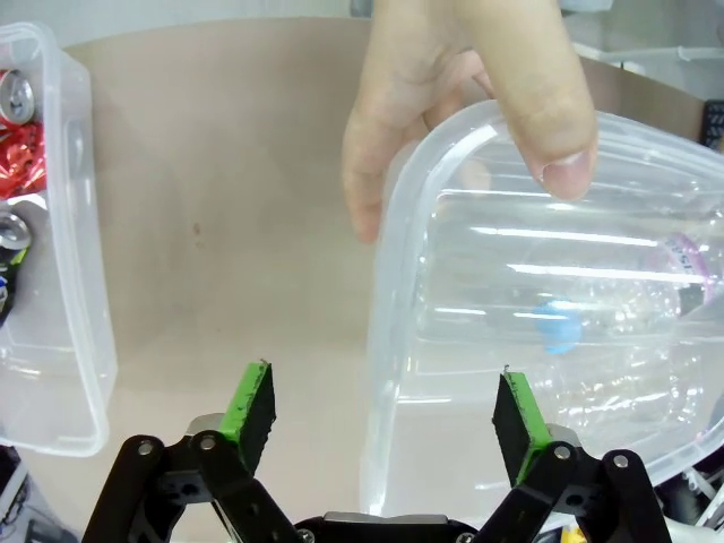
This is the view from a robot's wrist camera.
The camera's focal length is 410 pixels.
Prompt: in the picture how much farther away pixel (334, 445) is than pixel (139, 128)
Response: 5.2 inches.

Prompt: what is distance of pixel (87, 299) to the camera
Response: 12.4 inches.

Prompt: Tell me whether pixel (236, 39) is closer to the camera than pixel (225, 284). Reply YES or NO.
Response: YES.

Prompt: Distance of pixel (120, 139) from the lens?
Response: 11.2 inches.

